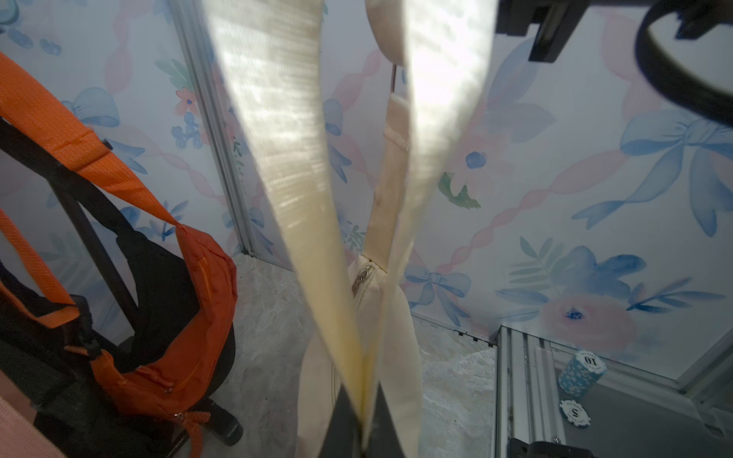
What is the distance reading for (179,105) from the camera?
0.569 m

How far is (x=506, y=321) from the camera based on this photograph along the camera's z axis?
1.793ft

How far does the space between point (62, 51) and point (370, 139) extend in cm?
50.8

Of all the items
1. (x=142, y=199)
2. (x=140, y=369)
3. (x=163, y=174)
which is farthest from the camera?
(x=163, y=174)

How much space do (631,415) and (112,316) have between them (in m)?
0.983

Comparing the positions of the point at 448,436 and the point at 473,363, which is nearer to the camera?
the point at 448,436

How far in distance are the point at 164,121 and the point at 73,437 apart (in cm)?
54.0

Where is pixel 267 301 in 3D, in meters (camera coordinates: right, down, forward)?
(-0.225, 0.154, 0.615)

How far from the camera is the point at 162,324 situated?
1.291 feet

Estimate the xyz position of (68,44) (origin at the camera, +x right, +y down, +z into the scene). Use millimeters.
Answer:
(-468, -285, 410)

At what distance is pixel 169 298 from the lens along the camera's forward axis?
1.326 feet

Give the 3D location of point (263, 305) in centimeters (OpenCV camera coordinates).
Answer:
(-23.2, 15.9, 60.6)

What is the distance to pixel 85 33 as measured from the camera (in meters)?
0.423

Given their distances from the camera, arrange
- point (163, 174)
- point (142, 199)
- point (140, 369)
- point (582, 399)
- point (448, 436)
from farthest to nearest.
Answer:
point (163, 174), point (582, 399), point (448, 436), point (140, 369), point (142, 199)

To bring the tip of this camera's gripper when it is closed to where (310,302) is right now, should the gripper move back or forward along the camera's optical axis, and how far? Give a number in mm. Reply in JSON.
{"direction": "back", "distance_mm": 22}

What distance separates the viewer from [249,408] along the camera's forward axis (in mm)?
424

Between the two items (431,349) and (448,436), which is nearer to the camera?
(448,436)

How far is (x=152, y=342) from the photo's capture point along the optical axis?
1.262ft

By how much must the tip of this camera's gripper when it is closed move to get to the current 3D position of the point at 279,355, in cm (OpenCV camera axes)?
(-16.0, 17.3, 40.4)

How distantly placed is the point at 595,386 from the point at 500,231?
309 millimetres

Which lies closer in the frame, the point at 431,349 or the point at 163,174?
the point at 431,349

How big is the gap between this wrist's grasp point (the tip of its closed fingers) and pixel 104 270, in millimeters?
399

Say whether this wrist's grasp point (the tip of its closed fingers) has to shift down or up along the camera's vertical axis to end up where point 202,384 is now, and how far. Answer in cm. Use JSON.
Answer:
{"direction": "down", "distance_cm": 14.2}

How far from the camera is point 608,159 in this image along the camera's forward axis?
0.351 m

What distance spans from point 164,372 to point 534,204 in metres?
0.609

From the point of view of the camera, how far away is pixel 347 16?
1.344ft

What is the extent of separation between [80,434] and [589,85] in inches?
25.26
